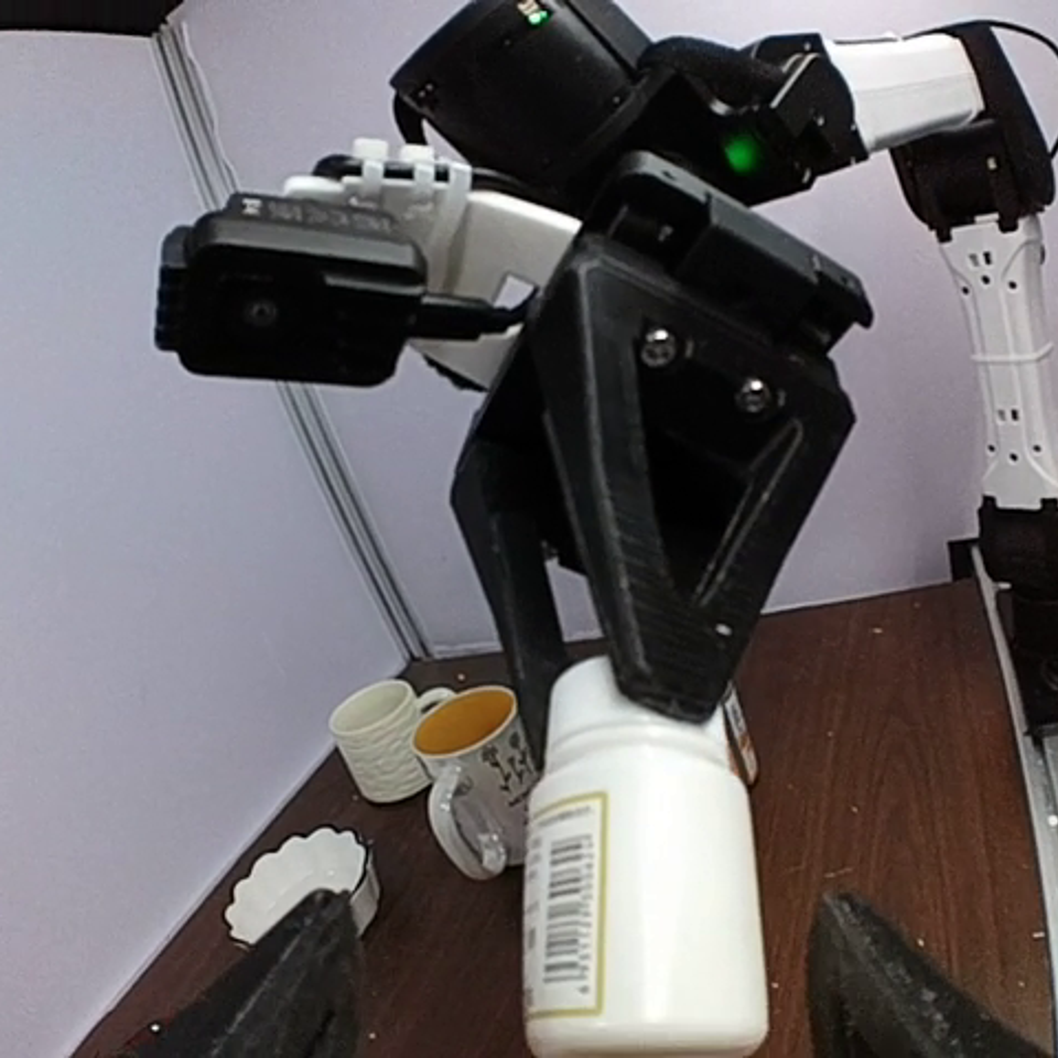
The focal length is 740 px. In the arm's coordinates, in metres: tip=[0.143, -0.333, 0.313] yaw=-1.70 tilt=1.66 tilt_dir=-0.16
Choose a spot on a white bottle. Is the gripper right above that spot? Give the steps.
White bottle: pixel (642, 931)
Going straight down, the gripper lands at: (586, 936)
Gap right in the image ≈ 0.010 m
Gap up in the image ≈ -0.008 m
Image right, in the arm's axes = (cos(yaw), sin(yaw)) = (cos(-1.70), sin(-1.70)) = (-0.129, -0.992)
Image up, in the arm's axes = (-sin(yaw), cos(yaw)) = (0.992, -0.129)
Move = gap right × image right + gap up × image up = 0.010 × (-0.129, -0.992) + (-0.008) × (0.992, -0.129) = (-0.009, -0.009) m
New position = tip + move = (0.143, -0.333) + (-0.009, -0.009) = (0.134, -0.342) m
Distance to move = √((-0.009)² + (-0.009)²) = 0.013 m
Lined up (within 0.02 m)? 0.013 < 0.02, so yes
